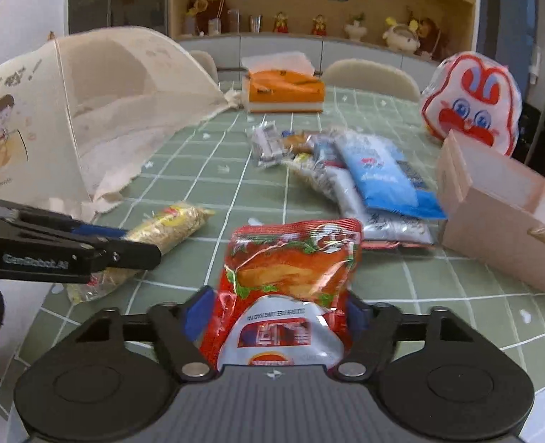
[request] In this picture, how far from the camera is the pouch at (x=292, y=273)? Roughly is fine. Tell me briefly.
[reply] The camera is separated from the pouch at (x=292, y=273) by 14 cm.
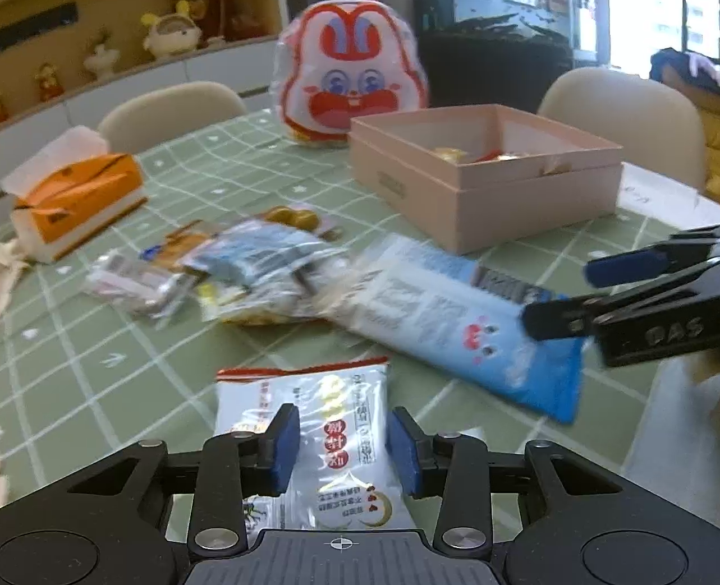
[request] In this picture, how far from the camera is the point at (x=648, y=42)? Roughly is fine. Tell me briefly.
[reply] The camera is separated from the point at (x=648, y=42) by 221 cm.
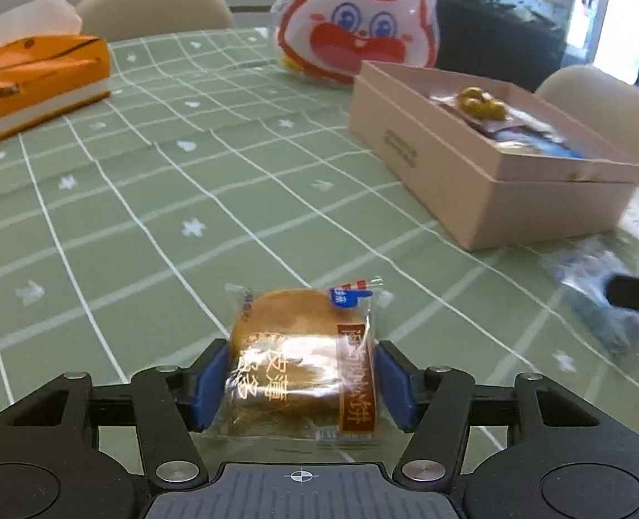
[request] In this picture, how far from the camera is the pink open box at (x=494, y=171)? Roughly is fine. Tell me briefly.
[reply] The camera is separated from the pink open box at (x=494, y=171) by 22 cm.
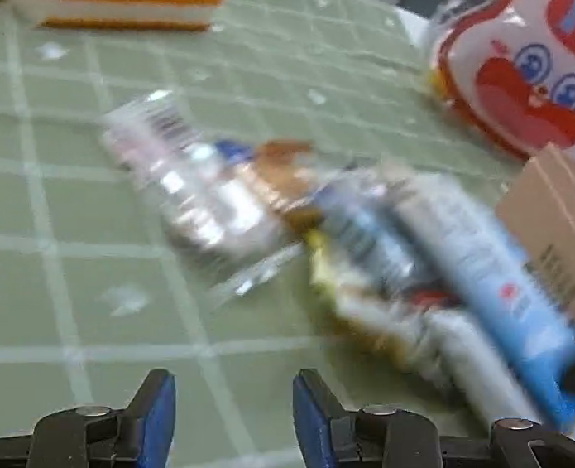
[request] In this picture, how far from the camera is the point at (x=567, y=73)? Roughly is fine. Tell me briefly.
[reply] The camera is separated from the point at (x=567, y=73) by 51 cm.
